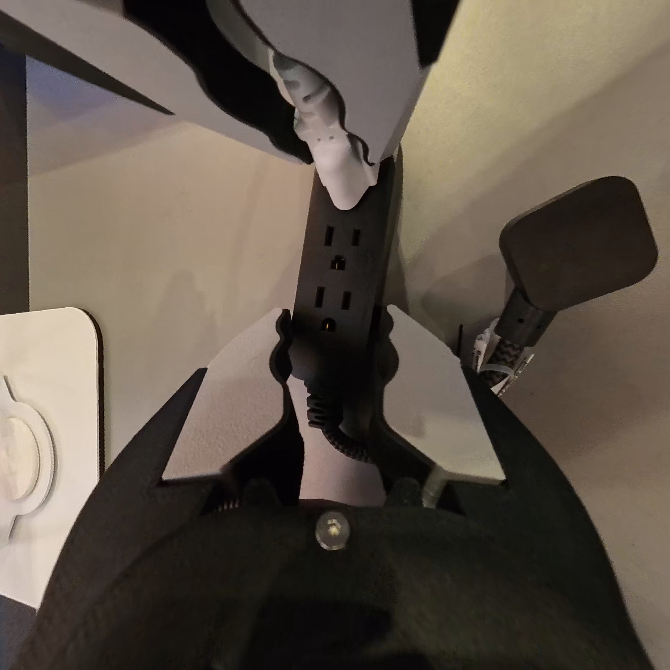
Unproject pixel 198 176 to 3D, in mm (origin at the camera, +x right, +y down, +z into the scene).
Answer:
(-89, -103, 182)

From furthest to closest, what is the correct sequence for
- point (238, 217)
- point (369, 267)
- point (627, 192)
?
point (238, 217) > point (369, 267) > point (627, 192)

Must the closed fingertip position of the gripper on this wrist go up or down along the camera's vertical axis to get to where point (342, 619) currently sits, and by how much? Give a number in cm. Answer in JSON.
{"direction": "down", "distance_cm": 5.1}

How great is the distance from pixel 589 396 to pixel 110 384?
28.1 centimetres

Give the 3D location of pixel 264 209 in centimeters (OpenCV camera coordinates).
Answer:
(-4.2, -7.5, 16.7)

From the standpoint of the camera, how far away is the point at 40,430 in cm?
21.1

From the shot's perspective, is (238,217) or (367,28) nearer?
(367,28)

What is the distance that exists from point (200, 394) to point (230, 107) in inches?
3.15

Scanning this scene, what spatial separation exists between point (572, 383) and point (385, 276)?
0.303ft

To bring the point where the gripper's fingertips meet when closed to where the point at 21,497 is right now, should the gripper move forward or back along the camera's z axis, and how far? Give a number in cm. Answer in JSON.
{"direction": "forward", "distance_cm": 6.8}

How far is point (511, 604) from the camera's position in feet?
0.135

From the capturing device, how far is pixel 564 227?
0.087 meters

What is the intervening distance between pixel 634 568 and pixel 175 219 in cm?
29.2

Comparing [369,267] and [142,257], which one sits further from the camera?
[142,257]

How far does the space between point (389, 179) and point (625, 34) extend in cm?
11.3

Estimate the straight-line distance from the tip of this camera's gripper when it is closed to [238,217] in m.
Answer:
0.090

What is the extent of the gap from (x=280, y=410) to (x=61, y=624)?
0.048m

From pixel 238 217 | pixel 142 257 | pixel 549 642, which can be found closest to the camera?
pixel 549 642

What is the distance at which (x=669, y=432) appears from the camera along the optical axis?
0.110m

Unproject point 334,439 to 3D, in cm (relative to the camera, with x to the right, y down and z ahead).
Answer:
(0.0, 5.1, 13.5)

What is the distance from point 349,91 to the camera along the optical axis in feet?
0.219

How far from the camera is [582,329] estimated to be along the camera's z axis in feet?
0.392

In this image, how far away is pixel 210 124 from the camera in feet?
0.278

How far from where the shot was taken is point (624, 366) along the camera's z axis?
115 millimetres

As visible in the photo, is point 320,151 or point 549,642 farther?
point 320,151

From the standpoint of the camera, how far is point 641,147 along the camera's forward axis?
115mm

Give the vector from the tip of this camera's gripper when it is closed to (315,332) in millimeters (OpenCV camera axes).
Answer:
(-9, 10, -13)
